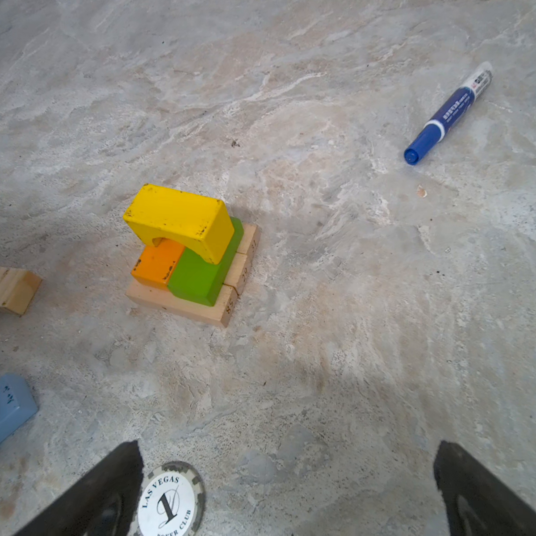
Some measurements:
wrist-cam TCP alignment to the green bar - 2.2 inches to the left and 0.1 inches up.
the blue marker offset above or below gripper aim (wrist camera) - 4.4 inches up.
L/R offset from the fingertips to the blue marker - 6.4 inches to the right.
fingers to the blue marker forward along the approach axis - 9.6 inches.
